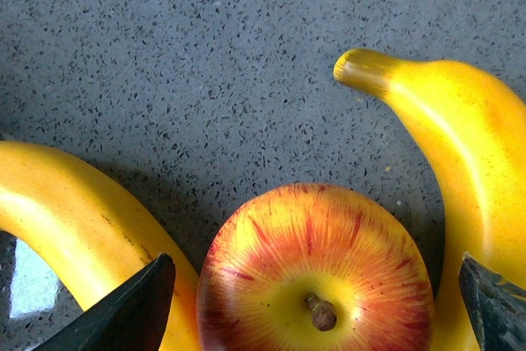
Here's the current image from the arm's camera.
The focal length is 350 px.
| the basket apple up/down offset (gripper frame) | down by 0.2 inches |
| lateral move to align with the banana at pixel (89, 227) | left by 3.0 inches |
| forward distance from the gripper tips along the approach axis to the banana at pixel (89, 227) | 0.9 inches |
